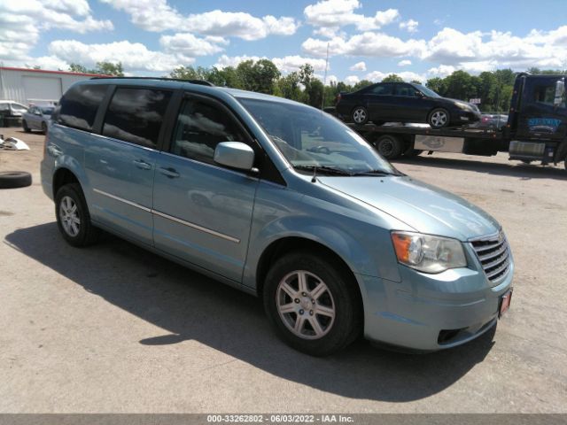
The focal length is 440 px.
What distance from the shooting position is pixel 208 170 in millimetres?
3486

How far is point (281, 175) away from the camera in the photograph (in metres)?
3.14

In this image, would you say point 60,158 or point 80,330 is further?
point 60,158

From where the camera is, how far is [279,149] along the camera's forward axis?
10.8ft

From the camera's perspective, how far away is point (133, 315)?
350cm

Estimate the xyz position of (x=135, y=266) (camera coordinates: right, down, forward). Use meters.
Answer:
(-1.54, 0.55, 4.56)

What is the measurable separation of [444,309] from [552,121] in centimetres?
1359

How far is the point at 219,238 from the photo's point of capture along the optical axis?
3.41 m

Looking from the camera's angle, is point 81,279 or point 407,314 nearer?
point 407,314

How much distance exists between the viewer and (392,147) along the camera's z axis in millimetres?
16094

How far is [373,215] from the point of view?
2.74 m

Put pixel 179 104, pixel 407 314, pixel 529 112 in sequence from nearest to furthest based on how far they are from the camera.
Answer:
pixel 407 314 < pixel 179 104 < pixel 529 112

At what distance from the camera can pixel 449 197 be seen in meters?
3.53

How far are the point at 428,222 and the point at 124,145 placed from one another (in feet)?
9.51

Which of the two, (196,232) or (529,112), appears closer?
(196,232)

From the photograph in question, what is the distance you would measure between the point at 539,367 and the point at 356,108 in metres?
13.9

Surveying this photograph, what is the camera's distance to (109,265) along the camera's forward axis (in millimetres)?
4520

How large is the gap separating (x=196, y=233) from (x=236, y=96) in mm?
1165

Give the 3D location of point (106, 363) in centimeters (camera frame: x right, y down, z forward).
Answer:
(-114, 97, 283)

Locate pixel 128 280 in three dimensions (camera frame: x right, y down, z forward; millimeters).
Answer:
(-1478, 644, 4188)

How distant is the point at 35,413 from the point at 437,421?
2192 millimetres

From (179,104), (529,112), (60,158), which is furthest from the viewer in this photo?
(529,112)

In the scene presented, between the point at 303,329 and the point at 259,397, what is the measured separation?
0.64 metres
